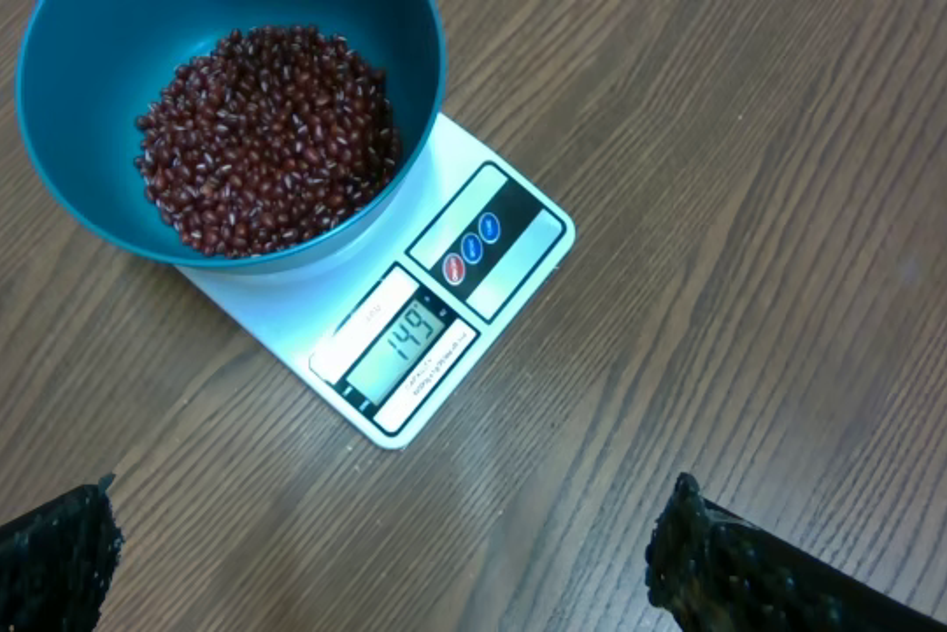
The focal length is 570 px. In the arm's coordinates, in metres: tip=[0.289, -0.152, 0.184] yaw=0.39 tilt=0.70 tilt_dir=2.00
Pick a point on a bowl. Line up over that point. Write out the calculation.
Bowl: at (106, 46)
Going straight down, the gripper lands at: (403, 481)
Gap right in the picture: about -0.135 m
Gap up in the picture: about 0.189 m
Picture right, in the arm's axes = (cos(yaw), sin(yaw)) = (cos(0.39), sin(0.39)) = (0.925, 0.380)
Picture up, in the arm's axes = (-sin(yaw), cos(yaw)) = (-0.380, 0.925)
Move = gap right * picture right + gap up * picture up = -0.135 * (0.925, 0.380) + 0.189 * (-0.380, 0.925) = (-0.197, 0.124) m
Goal = tip + move = (0.289, -0.152) + (-0.197, 0.124) = (0.092, -0.028) m
Length of the move = sqrt((-0.197)^2 + 0.124^2) = 0.233 m
Lined up before moving (within 0.02 m)? 0.233 >= 0.02, so no
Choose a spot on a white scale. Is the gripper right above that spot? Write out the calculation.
White scale: at (379, 318)
Going straight down, the gripper lands at: (403, 481)
Gap right in the picture: about -0.012 m
Gap up in the picture: about 0.077 m
Picture right, in the arm's axes = (cos(yaw), sin(yaw)) = (cos(0.39), sin(0.39)) = (0.925, 0.380)
Picture up, in the arm's axes = (-sin(yaw), cos(yaw)) = (-0.380, 0.925)
Move = gap right * picture right + gap up * picture up = -0.012 * (0.925, 0.380) + 0.077 * (-0.380, 0.925) = (-0.040, 0.067) m
Goal = tip + move = (0.289, -0.152) + (-0.040, 0.067) = (0.249, -0.085) m
Length of the move = sqrt((-0.040)^2 + 0.067^2) = 0.078 m
Lined up (within 0.02 m)? 0.078 >= 0.02, so no
